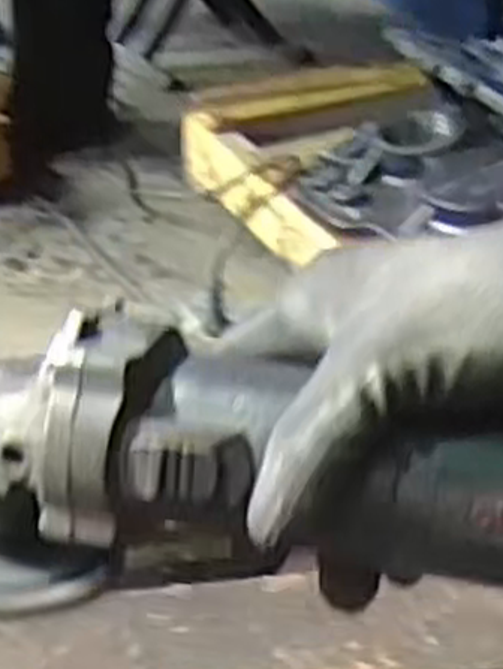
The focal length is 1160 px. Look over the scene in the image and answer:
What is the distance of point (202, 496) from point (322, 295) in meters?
0.072

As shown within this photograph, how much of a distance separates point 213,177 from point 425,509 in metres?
1.082

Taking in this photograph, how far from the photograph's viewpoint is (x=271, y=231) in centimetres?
127.6

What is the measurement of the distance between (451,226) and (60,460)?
772mm

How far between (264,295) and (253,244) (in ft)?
0.199

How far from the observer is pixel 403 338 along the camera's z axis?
32.9 centimetres

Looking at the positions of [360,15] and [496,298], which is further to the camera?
[360,15]

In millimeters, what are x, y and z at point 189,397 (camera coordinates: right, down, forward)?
(-19, 19, 356)

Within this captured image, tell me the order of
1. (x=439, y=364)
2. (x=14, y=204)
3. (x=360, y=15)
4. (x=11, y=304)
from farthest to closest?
(x=360, y=15) → (x=14, y=204) → (x=11, y=304) → (x=439, y=364)

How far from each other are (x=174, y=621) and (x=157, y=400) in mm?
322

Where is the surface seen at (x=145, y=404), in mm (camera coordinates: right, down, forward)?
(-33, 22, 356)

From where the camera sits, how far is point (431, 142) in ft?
3.804

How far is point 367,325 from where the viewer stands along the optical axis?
341 mm

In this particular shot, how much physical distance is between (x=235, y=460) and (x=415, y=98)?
1.229 meters

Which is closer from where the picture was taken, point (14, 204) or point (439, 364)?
point (439, 364)

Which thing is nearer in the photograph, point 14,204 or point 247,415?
point 247,415

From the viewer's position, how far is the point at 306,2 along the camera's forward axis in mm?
2141

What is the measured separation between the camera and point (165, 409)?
0.353 metres

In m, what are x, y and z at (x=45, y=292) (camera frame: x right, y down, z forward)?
(-0.220, -0.045, 1.236)

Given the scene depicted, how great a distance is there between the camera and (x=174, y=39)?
190.5 cm

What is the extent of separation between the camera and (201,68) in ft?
6.104

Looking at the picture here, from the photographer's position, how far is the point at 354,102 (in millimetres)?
1484

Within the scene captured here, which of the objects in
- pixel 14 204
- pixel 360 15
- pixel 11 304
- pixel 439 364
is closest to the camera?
pixel 439 364
